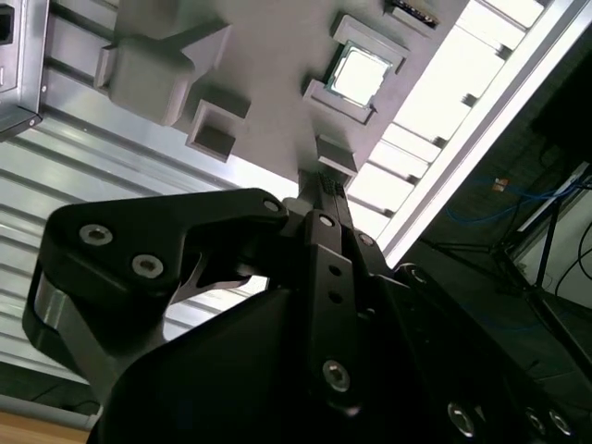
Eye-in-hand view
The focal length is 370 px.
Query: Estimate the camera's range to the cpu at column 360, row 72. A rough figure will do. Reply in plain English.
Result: 26 centimeters, roughly.
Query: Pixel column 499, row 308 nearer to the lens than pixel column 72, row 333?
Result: Nope.
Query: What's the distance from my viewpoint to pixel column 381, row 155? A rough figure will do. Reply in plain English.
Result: About 32 centimeters from the camera.
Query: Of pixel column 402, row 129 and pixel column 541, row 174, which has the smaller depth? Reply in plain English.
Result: Pixel column 402, row 129 is nearer the lens.
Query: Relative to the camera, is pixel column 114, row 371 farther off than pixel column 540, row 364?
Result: Nope.
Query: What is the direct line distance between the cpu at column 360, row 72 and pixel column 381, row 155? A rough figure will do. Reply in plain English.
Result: Estimated: 8 centimeters.
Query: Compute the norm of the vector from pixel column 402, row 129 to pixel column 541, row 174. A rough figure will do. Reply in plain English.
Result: The distance is about 124 centimeters.
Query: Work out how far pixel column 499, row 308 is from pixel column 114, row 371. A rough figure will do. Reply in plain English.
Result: Roughly 183 centimeters.
